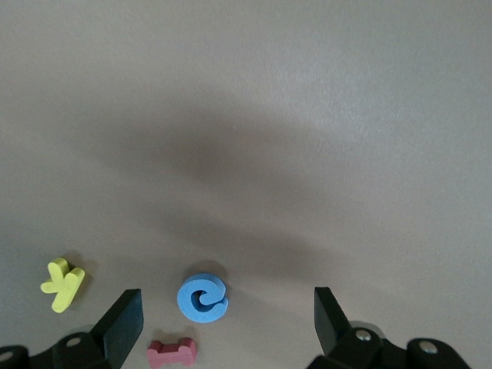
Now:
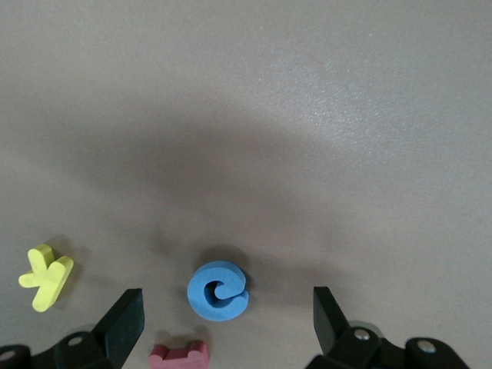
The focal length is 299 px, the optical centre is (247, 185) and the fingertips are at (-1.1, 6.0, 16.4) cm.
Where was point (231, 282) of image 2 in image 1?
[213, 291]
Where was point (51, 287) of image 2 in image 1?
[66, 293]
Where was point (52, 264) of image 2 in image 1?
[67, 274]
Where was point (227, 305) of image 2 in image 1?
[210, 310]
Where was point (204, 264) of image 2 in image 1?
[191, 276]
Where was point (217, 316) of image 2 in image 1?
[202, 318]
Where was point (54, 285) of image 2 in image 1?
[69, 292]
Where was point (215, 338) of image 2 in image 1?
[201, 336]
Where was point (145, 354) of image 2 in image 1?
[144, 347]
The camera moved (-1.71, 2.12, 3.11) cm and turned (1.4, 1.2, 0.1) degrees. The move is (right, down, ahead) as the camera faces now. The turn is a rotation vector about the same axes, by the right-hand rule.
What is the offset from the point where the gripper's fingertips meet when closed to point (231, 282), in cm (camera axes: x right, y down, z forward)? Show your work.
Match in image 1: (213, 291)
Lens distortion: small
Corrected for the turn = (213, 291) rotated by (-1.4, -1.2, -0.1) degrees = (206, 300)
Shift in x = 206 - 231 = -25 px
Pixels from centre = 206 - 247 = -41 px
Depth = (focal length * move right - pixels from centre * move ahead) / shift = (299 * (-1.71) - (-41) * 3.11) / (-25) = (-511.29 - (-127.51)) / (-25) = -383.78 / (-25) = 15.4 cm
Right of the camera = (x - centre x) * depth / focal length = (231 - 247) * 15.4 / 299 = -0.8 cm
Down from the camera = (y - centre y) * depth / focal length = (282 - 185) * 15.4 / 299 = 5.0 cm
From the fingertips = (right, down, depth) - fingertips = (-0.8, 5.0, 15.4) - (-1.1, 6.0, 16.4) = (0.3, -1.0, -1.0) cm
Would closing now pinch that exact spot? maybe
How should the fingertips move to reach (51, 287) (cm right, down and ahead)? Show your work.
Match in image 1: (66, 293)
Lens distortion: small
Corrected for the turn = (66, 293) rotated by (-1.4, -1.2, -0.1) degrees = (56, 303)
Shift in y = 303 - 287 = 16 px
Pixels from centre = 303 - 185 = 118 px
Depth = (focal length * move down - pixels from centre * move ahead) / shift = (299 * 2.12 - 118 * 3.11) / 16 = (633.88 - 366.98) / 16 = 266.9 / 16 = 16.7 cm
Right of the camera: about -11.1 cm
Down from the camera: about 5.8 cm
From the fingertips = (right, down, depth) - fingertips = (-11.1, 5.8, 16.7) - (-1.1, 6.0, 16.4) = (-10.0, -0.2, 0.3) cm
Would closing now pinch that exact spot? no
